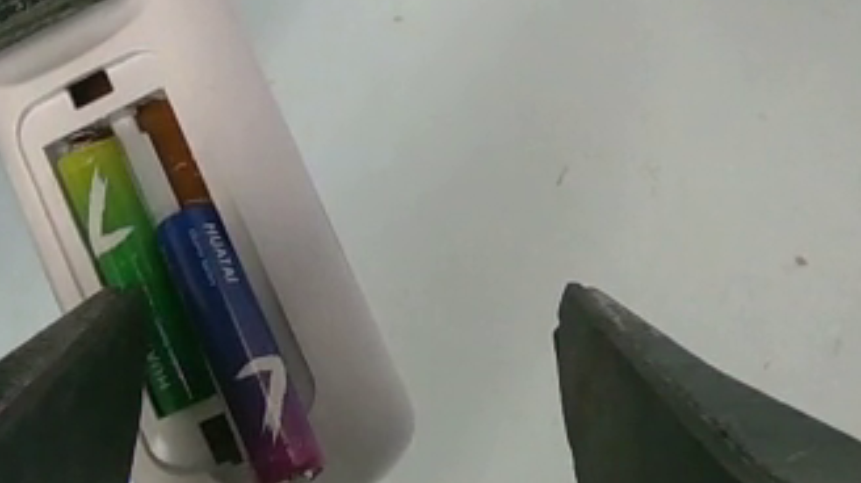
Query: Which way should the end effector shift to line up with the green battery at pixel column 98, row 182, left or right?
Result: left
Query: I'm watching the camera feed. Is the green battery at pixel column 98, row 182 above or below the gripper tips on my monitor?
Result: above
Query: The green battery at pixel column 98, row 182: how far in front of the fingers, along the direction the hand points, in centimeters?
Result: 2.2
